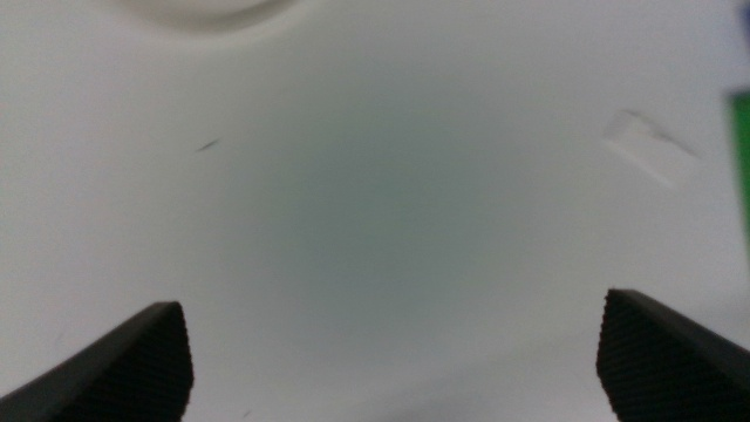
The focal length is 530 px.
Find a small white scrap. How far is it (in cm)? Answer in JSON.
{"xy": [648, 148], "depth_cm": 31.5}
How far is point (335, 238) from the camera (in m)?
0.323
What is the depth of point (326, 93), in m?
0.327
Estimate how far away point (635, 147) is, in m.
0.315
